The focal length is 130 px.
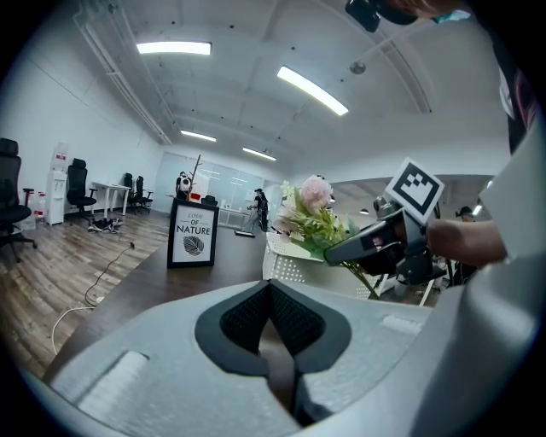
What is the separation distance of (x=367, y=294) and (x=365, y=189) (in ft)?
14.214

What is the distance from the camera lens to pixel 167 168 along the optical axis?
3979 millimetres

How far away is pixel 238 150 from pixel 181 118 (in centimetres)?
250.3

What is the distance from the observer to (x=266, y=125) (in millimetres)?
3569

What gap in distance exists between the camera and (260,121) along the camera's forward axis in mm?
3465

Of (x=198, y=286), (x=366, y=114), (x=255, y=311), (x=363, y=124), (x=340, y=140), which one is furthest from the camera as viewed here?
(x=340, y=140)

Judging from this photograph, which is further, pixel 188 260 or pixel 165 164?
pixel 165 164

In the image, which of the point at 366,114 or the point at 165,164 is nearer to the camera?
the point at 366,114

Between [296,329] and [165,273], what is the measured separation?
0.374 meters

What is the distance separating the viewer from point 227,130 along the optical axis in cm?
407.1

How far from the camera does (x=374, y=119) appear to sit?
201.1 cm

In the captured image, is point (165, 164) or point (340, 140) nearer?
point (340, 140)

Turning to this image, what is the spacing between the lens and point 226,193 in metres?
4.796

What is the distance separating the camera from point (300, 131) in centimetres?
349.1

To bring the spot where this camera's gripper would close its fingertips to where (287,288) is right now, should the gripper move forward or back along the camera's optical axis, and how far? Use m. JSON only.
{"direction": "back", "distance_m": 0.022}

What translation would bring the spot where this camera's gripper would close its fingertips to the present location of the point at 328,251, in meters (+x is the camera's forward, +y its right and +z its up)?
(0.066, 0.078, 0.002)

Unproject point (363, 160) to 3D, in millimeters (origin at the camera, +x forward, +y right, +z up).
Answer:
(2415, 2120, 1259)

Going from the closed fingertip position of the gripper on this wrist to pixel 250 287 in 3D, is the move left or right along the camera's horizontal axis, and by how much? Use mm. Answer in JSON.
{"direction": "left", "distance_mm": 23}

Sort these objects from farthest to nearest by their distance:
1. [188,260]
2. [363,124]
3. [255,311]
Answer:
1. [363,124]
2. [188,260]
3. [255,311]

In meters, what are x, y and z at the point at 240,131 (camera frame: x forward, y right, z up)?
(4.075, -1.066, 3.062)

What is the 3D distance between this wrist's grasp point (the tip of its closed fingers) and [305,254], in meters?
0.434

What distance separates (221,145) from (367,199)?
5.854m

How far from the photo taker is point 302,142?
13.002 ft

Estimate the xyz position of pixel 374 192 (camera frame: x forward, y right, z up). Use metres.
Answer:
(3.474, 3.390, 0.777)

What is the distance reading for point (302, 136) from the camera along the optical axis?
12.131 feet

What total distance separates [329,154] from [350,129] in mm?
918

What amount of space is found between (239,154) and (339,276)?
5478 millimetres
